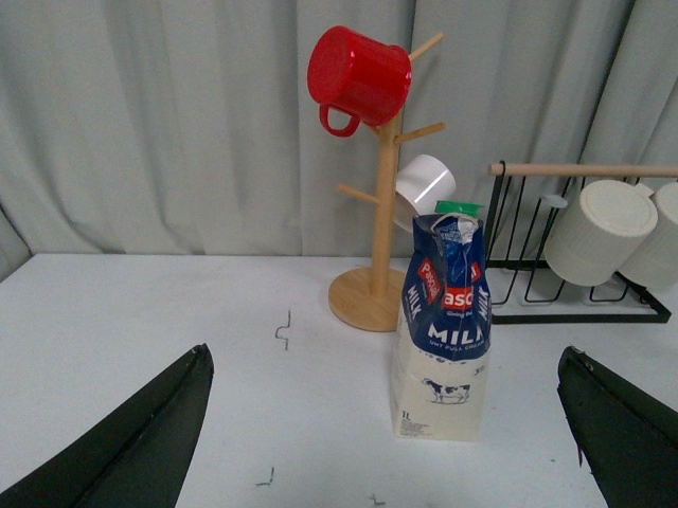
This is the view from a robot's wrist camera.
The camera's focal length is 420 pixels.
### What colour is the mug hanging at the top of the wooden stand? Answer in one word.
Red

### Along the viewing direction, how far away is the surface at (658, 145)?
About 524 mm.

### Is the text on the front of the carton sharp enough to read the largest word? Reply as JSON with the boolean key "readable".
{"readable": true}

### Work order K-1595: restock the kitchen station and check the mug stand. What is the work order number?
The work order number is K-1595.

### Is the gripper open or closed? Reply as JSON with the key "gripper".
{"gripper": "open"}

